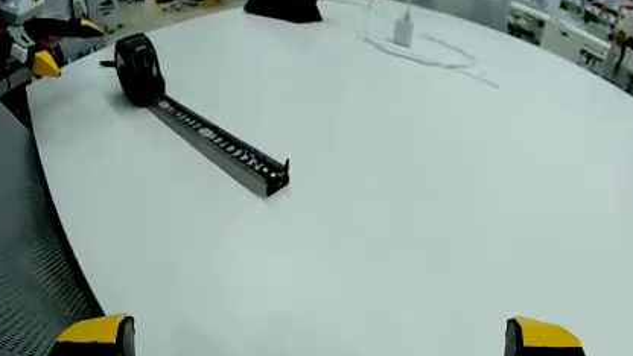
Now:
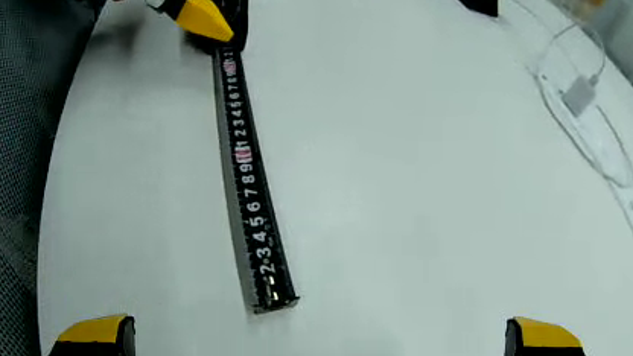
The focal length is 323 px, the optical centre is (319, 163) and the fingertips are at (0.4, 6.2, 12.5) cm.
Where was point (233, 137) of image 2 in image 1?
[195, 129]
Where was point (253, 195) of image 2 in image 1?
[227, 144]
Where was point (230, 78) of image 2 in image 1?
[169, 108]
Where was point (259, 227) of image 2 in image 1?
[241, 153]
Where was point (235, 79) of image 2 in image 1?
[173, 108]
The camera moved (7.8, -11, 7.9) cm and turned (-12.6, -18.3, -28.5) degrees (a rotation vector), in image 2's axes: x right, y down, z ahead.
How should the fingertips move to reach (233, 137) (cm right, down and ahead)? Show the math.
In image 1: (195, 129)
Lens distortion: small
With the camera's turn undone = (195, 129) rotated by (12.6, 18.3, 28.5) degrees = (344, 29)
Disparity in x = 344 − 233 = 111 px
Pixels from centre = 344 − 319 = 25 px
Depth = (focal length × move right − pixels from centre × move ahead) ÷ disparity = (323 × 7.8 − 25 × 7.9) ÷ 111 = (2519.4 − 197.5) ÷ 111 = 2321.9 ÷ 111 = 20.9 cm
Right of the camera = (x − centre x) × depth ÷ focal length = (233 − 319) × 20.9 ÷ 323 = -5.6 cm
Down from the camera = (y − centre y) × depth ÷ focal length = (137 − 163) × 20.9 ÷ 323 = -1.7 cm
From the fingertips = (right, down, depth) − fingertips = (-5.6, -1.7, 20.9) − (0.4, 6.2, 12.5) = (-6.0, -7.9, 8.4) cm
If I closed now, would that point be between the fingertips? no
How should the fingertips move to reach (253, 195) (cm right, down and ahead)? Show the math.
In image 1: (227, 144)
Lens distortion: small
With the camera's turn undone = (227, 144) rotated by (12.6, 18.3, 28.5) degrees = (365, 57)
Disparity in y = 57 − 195 = -138 px
Pixels from centre = 57 − 163 = -106 px
Depth = (focal length × move down − pixels from centre × move ahead) ÷ disparity = (323 × (-11) − (-106) × 7.9) ÷ (-138) = (-3553 − (-837.4)) ÷ (-138) = -2715.6 ÷ (-138) = 19.7 cm
Right of the camera = (x − centre x) × depth ÷ focal length = (253 − 319) × 19.7 ÷ 323 = -4.0 cm
Down from the camera = (y − centre y) × depth ÷ focal length = (195 − 163) × 19.7 ÷ 323 = 2.0 cm
From the fingertips = (right, down, depth) − fingertips = (-4.0, 2.0, 19.7) − (0.4, 6.2, 12.5) = (-4.4, -4.2, 7.2) cm
If I closed now, would that point be between the fingertips? no
